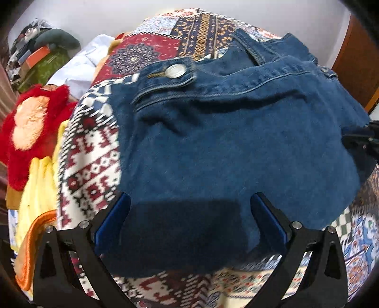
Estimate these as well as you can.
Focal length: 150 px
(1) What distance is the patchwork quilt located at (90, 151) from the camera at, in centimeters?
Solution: 13.5 centimeters.
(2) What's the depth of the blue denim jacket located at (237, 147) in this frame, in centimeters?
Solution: 11.7 centimeters.
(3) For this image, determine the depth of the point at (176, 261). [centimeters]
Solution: 9.4 centimeters.
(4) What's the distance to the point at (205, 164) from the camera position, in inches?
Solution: 4.5 inches.
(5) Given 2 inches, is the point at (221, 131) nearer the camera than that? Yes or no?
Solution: No.
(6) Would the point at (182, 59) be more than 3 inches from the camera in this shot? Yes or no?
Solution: Yes.
